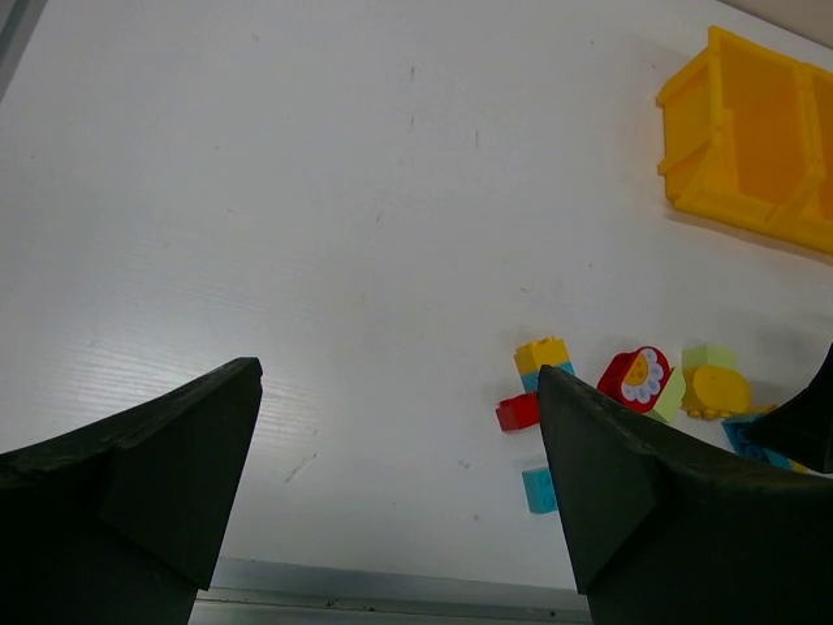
Input: If this photo were flipped upside down, would the yellow brick at pixel [542, 352] appear above the blue brick at pixel [539, 487]? Format: JSON
Output: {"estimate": "no"}
Input: When a scanner sweeps this picture from top to bottom, does it reach the yellow brick at pixel [542, 352] later than the blue brick at pixel [539, 487]? Format: JSON
Output: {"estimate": "no"}
Input: If the yellow brick at pixel [542, 352] slid straight away from the gripper, which way would it move across this image, right or left? Format: JSON
Output: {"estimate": "right"}
